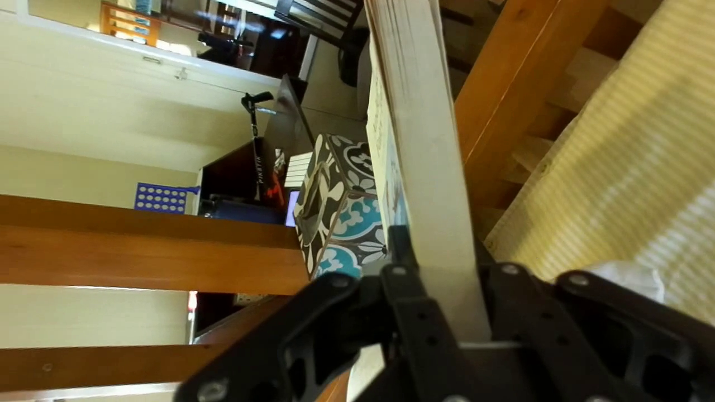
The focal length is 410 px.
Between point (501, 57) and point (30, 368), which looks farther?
point (30, 368)

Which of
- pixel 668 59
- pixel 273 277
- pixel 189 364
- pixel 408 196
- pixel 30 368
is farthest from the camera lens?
pixel 189 364

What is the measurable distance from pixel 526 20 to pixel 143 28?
75.96 inches

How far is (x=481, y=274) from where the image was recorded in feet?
0.45

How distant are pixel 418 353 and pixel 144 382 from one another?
2.108 feet

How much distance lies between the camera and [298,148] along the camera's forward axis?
1.42m

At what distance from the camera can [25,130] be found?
1.79 metres

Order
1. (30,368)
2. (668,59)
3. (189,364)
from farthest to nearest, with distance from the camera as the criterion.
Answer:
1. (189,364)
2. (30,368)
3. (668,59)

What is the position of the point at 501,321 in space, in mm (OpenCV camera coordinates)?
(39, 32, 112)

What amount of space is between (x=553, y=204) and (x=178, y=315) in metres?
1.45

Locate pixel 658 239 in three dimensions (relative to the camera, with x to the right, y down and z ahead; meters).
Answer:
(0.239, 0.028, 0.329)

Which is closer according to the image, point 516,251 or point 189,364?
point 516,251

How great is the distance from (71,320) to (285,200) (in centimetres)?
82.6

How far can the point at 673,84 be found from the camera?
1.104 ft

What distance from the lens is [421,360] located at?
82mm

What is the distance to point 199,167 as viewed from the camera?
2.09 meters

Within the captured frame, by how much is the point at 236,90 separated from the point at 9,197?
5.642ft

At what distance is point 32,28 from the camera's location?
160.6 centimetres

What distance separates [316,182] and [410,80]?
289 millimetres

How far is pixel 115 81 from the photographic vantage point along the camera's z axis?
1786 millimetres

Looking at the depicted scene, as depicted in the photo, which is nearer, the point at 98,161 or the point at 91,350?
the point at 91,350

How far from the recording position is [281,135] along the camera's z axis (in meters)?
1.65

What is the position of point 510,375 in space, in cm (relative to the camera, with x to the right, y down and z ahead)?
(3.2, 3.7, 8.7)
